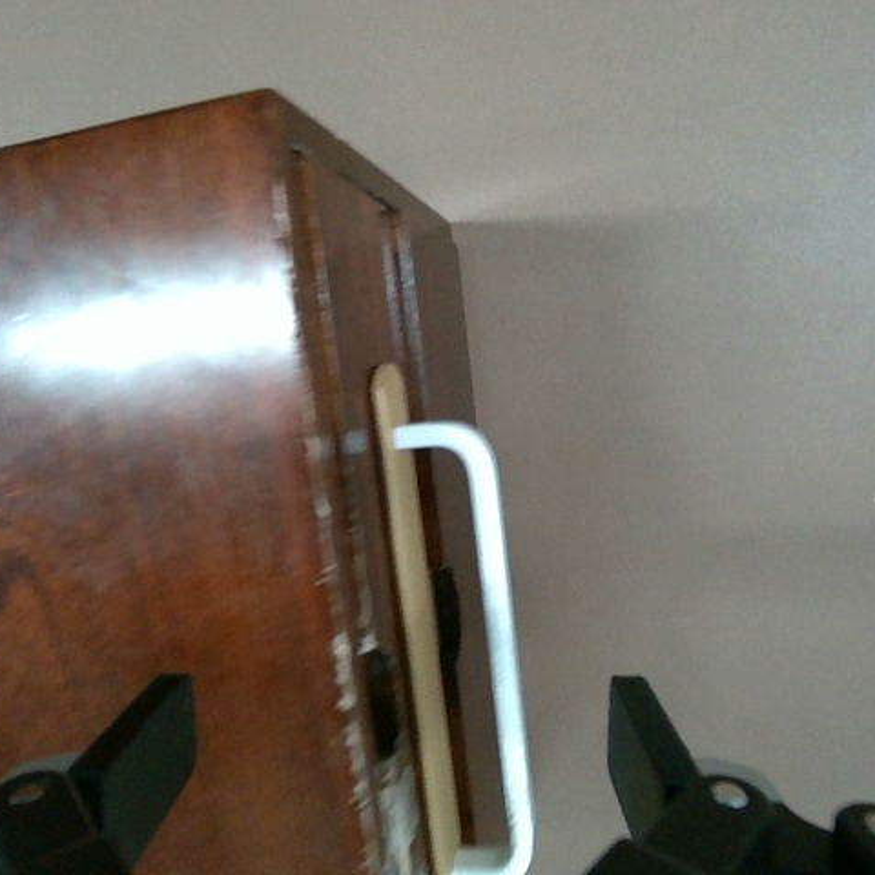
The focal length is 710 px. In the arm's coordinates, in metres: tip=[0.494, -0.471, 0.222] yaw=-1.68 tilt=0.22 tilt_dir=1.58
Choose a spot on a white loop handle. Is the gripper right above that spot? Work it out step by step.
White loop handle: pixel (462, 438)
Where the gripper would land: (517, 511)
Error right in the picture ≈ 0.002 m
Error up in the picture ≈ 0.057 m
Picture right, in the arm's axes = (cos(yaw), sin(yaw)) = (cos(-1.68), sin(-1.68)) = (-0.109, -0.994)
Picture up, in the arm's axes = (-sin(yaw), cos(yaw)) = (0.994, -0.109)
Move = error right × picture right + error up × picture up = 0.002 × (-0.109, -0.994) + 0.057 × (0.994, -0.109) = (0.056, -0.008) m
Target = tip + move = (0.494, -0.471) + (0.056, -0.008) = (0.550, -0.479) m
Length of the move = √(0.056² + (-0.008)²) = 0.057 m
Lined up (within 0.02 m)? 0.057 ≥ 0.02, so no
